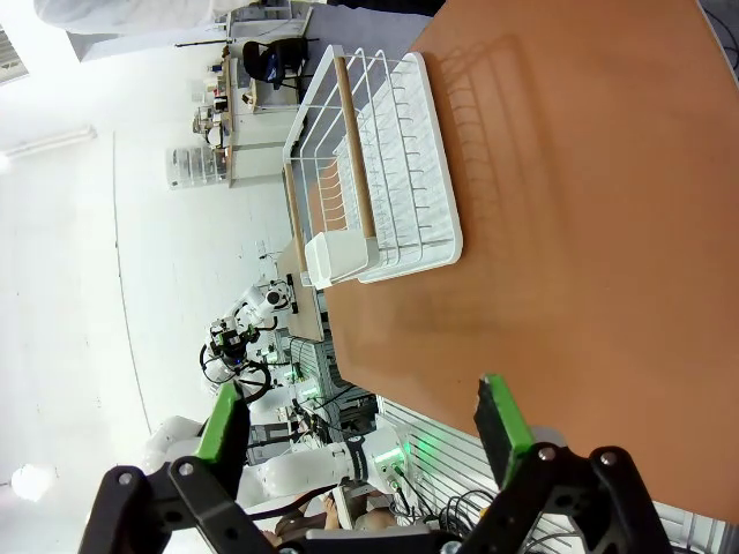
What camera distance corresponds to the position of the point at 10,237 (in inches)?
148.98

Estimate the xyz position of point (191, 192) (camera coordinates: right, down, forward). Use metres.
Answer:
(-2.235, -1.162, 4.810)

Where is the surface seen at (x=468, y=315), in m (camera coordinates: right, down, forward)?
(0.137, 0.042, 0.572)

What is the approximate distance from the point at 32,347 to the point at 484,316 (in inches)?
208.20

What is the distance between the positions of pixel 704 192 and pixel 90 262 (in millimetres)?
5353

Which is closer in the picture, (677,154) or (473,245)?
(677,154)

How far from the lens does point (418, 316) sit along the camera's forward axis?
0.723 meters

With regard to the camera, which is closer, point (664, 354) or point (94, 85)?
point (664, 354)

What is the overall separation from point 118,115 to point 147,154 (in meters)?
0.654

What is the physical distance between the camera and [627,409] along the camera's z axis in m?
0.325

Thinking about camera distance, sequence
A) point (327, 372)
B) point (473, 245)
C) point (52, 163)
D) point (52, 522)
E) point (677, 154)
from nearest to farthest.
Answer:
point (677, 154)
point (473, 245)
point (327, 372)
point (52, 522)
point (52, 163)

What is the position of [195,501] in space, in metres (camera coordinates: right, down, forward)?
(-0.042, 0.052, 0.086)

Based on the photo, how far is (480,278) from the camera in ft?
1.752

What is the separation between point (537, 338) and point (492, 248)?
127 millimetres

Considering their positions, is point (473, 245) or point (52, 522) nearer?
point (473, 245)

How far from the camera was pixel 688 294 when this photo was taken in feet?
0.849

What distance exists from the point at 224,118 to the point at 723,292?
4512 mm

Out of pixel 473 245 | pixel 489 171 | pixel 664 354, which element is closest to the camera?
pixel 664 354

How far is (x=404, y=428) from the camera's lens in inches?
41.02

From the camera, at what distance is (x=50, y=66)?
3.038 m

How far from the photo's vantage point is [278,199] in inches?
206.82

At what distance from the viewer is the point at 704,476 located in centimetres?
23.8

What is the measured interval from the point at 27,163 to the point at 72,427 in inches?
134.03
